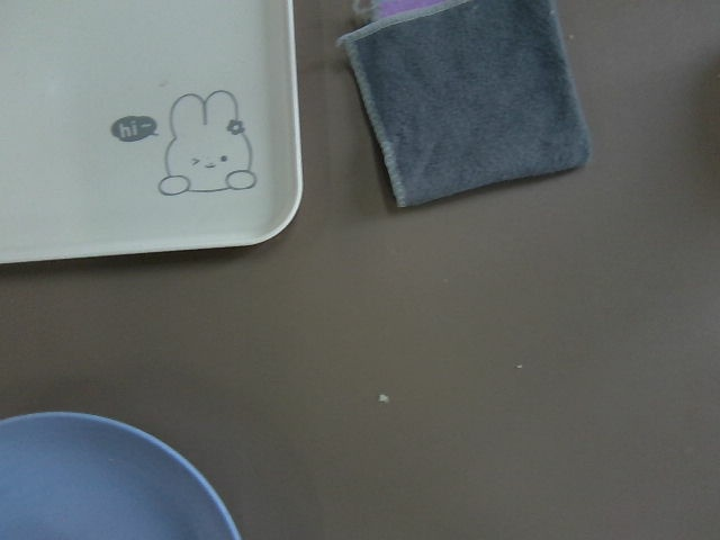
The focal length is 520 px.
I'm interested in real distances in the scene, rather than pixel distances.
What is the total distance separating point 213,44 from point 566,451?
33.3cm

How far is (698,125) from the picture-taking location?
32.6 cm

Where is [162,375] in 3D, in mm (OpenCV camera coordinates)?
(-122, 66, 319)

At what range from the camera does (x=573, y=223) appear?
0.323 m

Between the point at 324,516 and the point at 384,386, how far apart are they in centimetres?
8.5

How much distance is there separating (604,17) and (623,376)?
8.90 inches

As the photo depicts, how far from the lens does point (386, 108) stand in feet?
1.039

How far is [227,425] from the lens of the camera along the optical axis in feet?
1.038

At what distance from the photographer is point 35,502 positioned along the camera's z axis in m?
0.310

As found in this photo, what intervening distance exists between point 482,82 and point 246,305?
19.9 centimetres

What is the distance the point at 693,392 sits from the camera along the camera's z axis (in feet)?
1.028

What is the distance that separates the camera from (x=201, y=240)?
319 mm

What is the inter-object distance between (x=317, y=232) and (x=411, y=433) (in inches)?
5.34

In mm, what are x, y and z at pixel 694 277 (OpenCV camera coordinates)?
(205, 6, 319)

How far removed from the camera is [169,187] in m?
0.322

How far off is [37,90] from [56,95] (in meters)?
0.013

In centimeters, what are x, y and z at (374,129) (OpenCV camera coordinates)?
(0.8, -8.6, 32.3)

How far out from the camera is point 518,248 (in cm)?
32.2
